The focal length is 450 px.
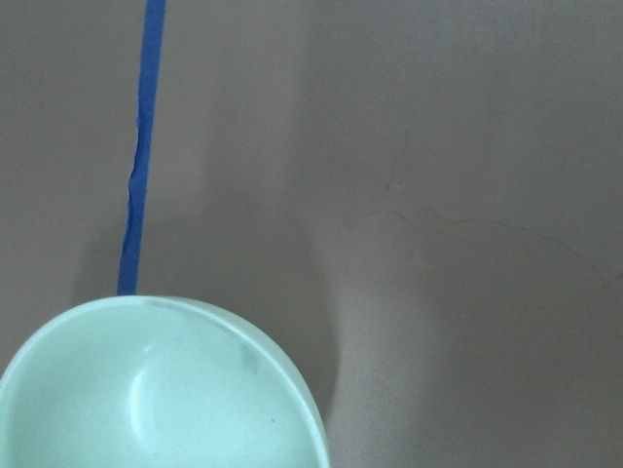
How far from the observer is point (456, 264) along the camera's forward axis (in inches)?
7.67

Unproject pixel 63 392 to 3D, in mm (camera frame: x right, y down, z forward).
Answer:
(-109, 70, 196)

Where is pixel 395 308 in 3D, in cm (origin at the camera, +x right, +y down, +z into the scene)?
(3.8, 3.4, 20.1)

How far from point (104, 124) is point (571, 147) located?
0.699 feet

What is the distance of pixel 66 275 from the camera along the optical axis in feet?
0.758

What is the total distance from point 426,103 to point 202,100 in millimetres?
103

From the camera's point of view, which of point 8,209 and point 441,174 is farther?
point 8,209

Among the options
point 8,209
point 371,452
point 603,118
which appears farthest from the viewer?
point 8,209

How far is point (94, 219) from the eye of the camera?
22.6cm

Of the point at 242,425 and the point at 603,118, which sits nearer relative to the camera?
the point at 603,118

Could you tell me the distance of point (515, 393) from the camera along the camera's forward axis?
0.193m

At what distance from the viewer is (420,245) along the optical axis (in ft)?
0.647

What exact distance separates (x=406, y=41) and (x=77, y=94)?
161 millimetres

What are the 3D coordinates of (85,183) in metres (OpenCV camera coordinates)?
(-0.114, -0.024, 0.226)

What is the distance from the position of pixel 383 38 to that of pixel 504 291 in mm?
121

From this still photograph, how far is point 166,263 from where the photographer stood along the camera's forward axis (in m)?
0.220

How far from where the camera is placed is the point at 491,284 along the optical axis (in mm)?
193

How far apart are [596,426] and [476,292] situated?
74 millimetres

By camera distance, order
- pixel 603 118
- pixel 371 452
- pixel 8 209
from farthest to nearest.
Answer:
pixel 8 209 > pixel 371 452 > pixel 603 118

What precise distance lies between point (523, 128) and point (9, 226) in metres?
0.255

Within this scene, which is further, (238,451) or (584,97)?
(238,451)

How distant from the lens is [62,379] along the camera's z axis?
194 mm

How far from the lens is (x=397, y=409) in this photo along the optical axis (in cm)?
20.3
